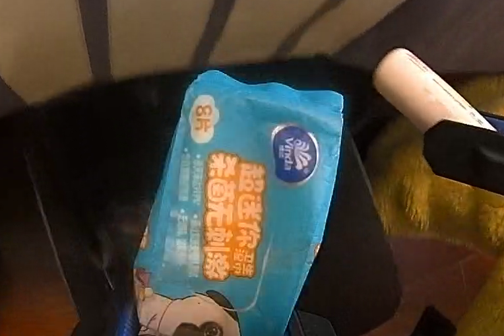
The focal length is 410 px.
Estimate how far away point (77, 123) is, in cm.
22.3
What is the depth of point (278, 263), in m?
0.091
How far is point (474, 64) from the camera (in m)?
0.262
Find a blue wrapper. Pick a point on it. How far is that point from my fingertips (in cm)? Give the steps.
Where the fingertips would meet: at (203, 289), depth ≈ 13.1 cm
Blue wrapper: at (230, 244), depth ≈ 9.3 cm
Ahead = object depth − fingertip depth = 9.3 − 13.1 = -3.8 cm
Right of the fingertips ≈ 0.6 cm
Down from the fingertips ≈ -2.1 cm
Straight-line distance = √(ahead² + right² + down²) = √((-3.8)² + 0.6² + (-2.1)²) = 4.4 cm
